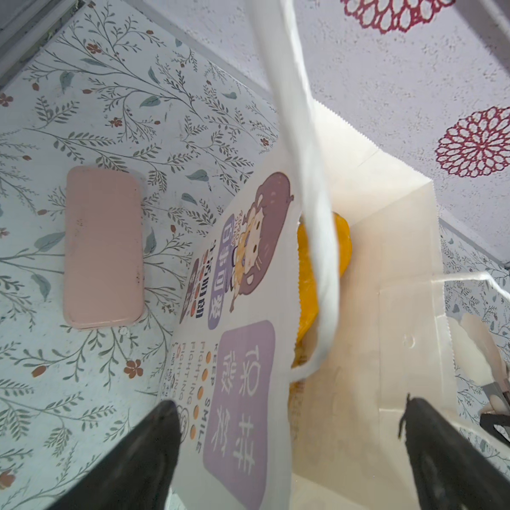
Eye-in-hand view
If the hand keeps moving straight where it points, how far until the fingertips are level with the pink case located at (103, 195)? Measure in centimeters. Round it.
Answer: Approx. 25 centimeters
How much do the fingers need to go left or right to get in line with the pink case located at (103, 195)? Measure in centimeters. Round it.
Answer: 21 centimeters to the left
